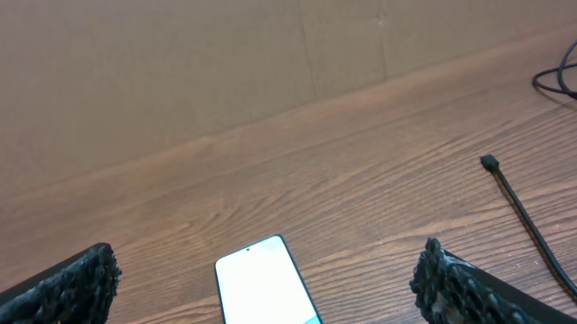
> Aligning with the phone. Lateral correction? Vertical correction? (Unit: cm)
0.8 cm to the left, 16.6 cm down.
> What's the remaining forward stroke to the phone? (Unit: cm)
13.2 cm.
